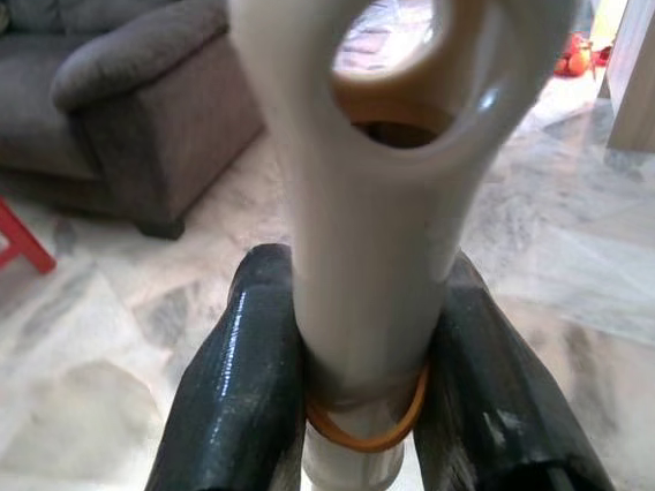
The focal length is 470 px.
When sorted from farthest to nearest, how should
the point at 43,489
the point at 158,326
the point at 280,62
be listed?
1. the point at 158,326
2. the point at 43,489
3. the point at 280,62

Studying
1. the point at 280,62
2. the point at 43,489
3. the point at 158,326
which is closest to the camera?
the point at 280,62

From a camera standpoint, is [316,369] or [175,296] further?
[175,296]

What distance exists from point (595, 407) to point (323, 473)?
93.8 centimetres

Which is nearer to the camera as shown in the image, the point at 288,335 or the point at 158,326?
the point at 288,335

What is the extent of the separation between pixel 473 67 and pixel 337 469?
73mm

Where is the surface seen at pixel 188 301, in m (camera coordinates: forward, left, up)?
(1.131, 0.337, -0.135)

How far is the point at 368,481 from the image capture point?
0.10 m

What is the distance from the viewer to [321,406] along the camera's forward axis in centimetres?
7.3

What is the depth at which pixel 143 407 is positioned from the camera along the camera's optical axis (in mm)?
927

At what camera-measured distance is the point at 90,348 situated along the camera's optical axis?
3.437 feet

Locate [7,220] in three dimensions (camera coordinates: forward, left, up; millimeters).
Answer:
(1134, 790, 61)

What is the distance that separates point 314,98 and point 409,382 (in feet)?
0.14

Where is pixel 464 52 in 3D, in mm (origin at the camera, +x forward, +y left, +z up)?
(66, -19, 27)

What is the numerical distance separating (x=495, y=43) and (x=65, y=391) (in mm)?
1122

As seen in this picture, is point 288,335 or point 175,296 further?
point 175,296

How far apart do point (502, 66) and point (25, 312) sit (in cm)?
134.4

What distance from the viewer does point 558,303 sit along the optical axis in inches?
40.17

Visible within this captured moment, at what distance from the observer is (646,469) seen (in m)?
0.79

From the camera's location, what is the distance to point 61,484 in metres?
0.84

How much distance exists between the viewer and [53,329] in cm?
109.9

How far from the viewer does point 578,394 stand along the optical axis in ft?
2.87

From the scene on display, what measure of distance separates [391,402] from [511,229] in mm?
1233
